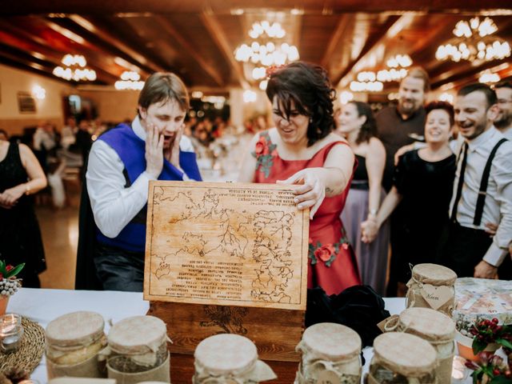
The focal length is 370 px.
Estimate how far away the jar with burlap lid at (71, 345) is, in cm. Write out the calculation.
Endpoints: (76, 311), (76, 377)
Real span ≈ 13.1 cm
Span in pixels = 377 - 311 = 66 px
Depth = focal length * real span / span in pixels = 370 * 13.1 / 66 = 73.4 cm
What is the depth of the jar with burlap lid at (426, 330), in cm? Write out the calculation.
Endpoints: (386, 318), (451, 383)
Real span ≈ 19.0 cm
Span in pixels = sqrt((451 - 386)^2 + (383 - 318)^2) = 92 px
Depth = focal length * real span / span in pixels = 370 * 19.0 / 92 = 76.4 cm
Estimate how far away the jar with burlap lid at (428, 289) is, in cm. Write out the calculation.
Endpoints: (407, 284), (455, 293)
Real span ≈ 12.7 cm
Span in pixels = sqrt((455 - 407)^2 + (293 - 284)^2) = 49 px
Depth = focal length * real span / span in pixels = 370 * 12.7 / 49 = 95.9 cm
